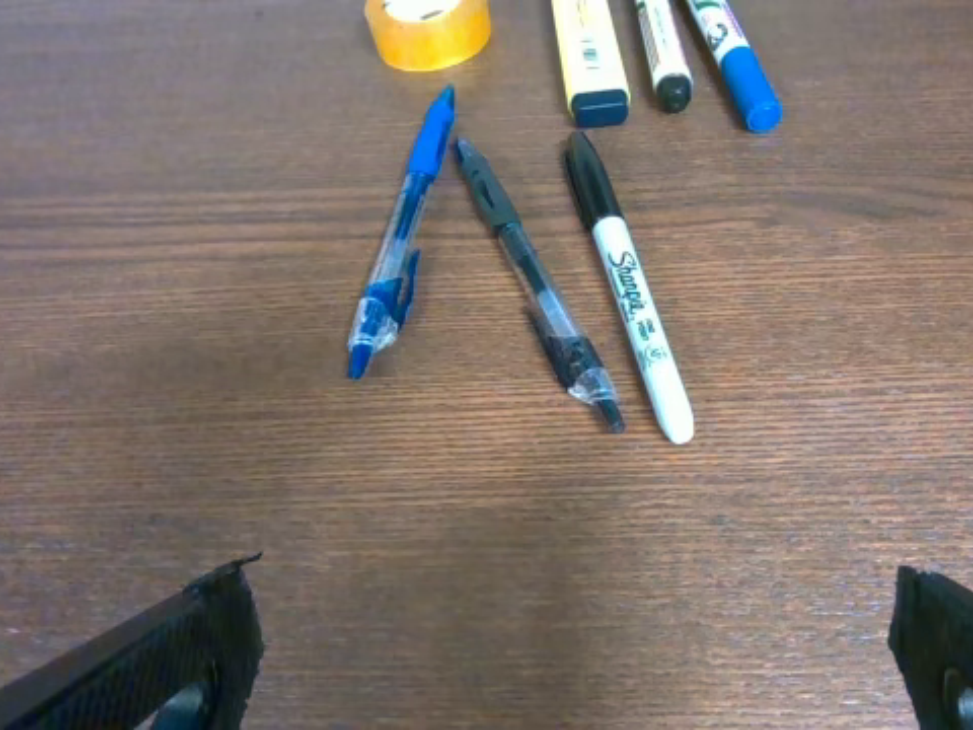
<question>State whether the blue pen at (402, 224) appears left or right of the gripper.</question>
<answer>Left.</answer>
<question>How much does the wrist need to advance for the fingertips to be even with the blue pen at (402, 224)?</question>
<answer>171 millimetres.</answer>
